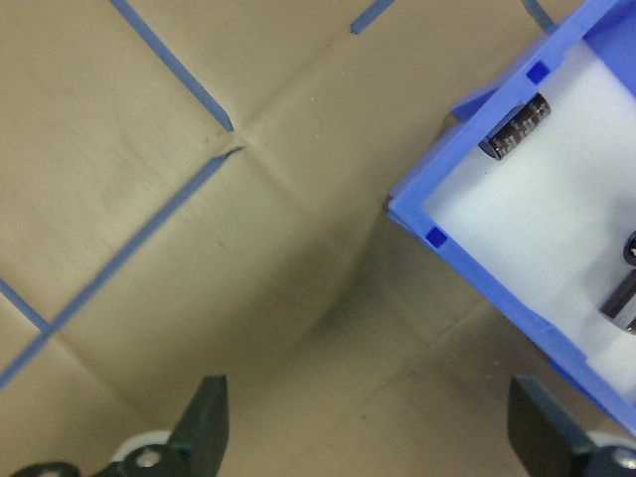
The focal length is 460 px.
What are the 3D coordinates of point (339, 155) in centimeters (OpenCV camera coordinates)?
(1.4, -6.9, 37.9)

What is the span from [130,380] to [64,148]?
0.683 feet

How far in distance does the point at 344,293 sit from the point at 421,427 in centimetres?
14.1

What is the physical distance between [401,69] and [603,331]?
276 millimetres

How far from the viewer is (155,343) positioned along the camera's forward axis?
0.405m

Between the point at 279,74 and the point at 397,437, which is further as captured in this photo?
the point at 397,437

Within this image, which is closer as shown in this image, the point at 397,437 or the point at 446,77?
the point at 446,77

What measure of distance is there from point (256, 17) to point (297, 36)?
0.116ft

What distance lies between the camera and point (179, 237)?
15.40 inches

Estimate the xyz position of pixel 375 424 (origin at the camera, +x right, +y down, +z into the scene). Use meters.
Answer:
(0.047, 0.166, 0.410)

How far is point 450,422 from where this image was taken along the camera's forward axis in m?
0.408

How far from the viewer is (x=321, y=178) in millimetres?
382

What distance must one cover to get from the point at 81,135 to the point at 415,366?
0.344 m

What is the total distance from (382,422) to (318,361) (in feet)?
0.263

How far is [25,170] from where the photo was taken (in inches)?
15.20

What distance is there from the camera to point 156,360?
1.336 ft

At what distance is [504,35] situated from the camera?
1.188ft

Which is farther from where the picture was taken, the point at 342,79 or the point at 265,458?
the point at 265,458

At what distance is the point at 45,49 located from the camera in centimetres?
37.2

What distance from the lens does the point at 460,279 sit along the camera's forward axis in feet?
1.283

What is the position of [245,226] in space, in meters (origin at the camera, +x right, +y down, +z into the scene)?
(-0.064, -0.011, 0.389)
